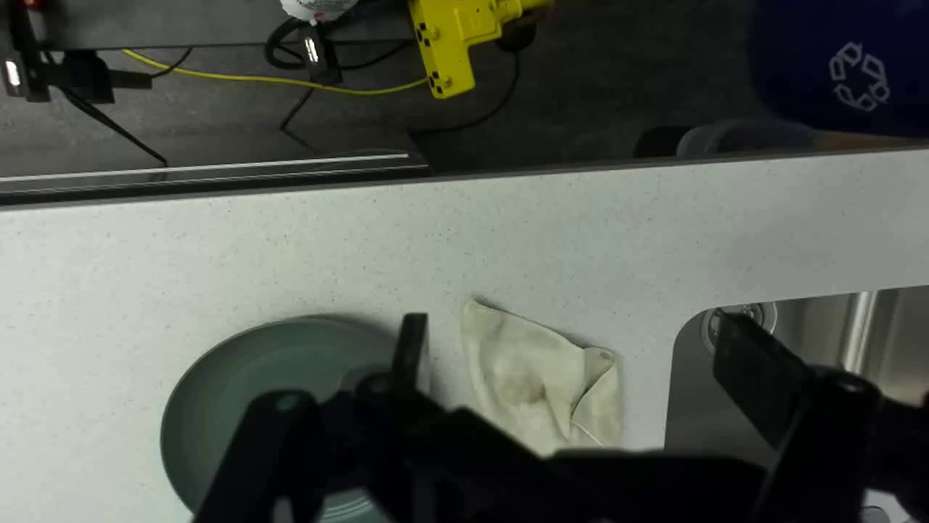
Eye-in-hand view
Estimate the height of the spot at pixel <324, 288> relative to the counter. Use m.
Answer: 0.000
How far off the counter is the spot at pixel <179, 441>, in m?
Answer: 0.021
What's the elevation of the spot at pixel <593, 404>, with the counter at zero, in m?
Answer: 0.020
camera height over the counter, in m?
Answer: 0.469
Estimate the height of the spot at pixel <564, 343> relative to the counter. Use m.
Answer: 0.017
